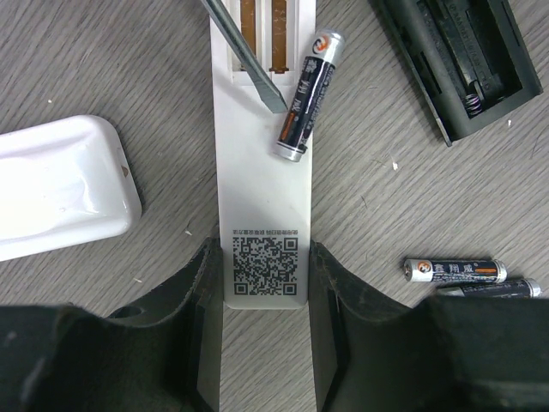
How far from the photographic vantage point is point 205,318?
0.088 m

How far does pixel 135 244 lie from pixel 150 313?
0.300ft

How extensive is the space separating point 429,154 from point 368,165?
26mm

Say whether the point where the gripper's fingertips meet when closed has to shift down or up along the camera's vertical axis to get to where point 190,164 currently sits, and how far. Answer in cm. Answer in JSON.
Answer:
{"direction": "up", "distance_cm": 3.7}

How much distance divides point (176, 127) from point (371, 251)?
101 millimetres

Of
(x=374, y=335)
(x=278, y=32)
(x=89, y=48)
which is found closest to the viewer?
(x=374, y=335)

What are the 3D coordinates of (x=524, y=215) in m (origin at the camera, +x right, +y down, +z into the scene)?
(0.111, 0.003, 0.148)

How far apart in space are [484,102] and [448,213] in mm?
47

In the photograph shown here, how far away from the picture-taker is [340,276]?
99mm

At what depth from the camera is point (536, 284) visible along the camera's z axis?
0.150 m

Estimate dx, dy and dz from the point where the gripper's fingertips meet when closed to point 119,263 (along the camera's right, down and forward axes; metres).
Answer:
(-0.069, 0.007, 0.006)

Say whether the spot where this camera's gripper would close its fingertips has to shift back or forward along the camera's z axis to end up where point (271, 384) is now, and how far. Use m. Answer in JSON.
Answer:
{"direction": "forward", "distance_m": 0.022}

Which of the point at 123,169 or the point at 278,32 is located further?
the point at 123,169

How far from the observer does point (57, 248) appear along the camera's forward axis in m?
0.139

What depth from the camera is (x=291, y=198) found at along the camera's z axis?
0.406 ft

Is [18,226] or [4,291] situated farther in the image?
[4,291]

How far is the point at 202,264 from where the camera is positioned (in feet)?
0.360

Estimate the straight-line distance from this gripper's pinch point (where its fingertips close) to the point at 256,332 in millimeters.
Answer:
46

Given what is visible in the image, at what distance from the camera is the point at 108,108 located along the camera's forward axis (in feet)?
0.452

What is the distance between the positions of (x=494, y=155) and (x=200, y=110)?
12.5cm

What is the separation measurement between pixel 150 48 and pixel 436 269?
151mm

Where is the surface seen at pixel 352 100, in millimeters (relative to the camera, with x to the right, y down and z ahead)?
(31, -44, 137)

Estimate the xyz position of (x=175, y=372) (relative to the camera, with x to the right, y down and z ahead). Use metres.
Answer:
(-0.019, 0.031, 0.063)

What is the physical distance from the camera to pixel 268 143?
11.8cm

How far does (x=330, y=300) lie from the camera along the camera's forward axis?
0.274 ft

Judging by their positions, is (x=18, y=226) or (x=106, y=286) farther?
(x=106, y=286)

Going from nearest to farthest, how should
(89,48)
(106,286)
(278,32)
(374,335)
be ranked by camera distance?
(374,335) → (278,32) → (89,48) → (106,286)
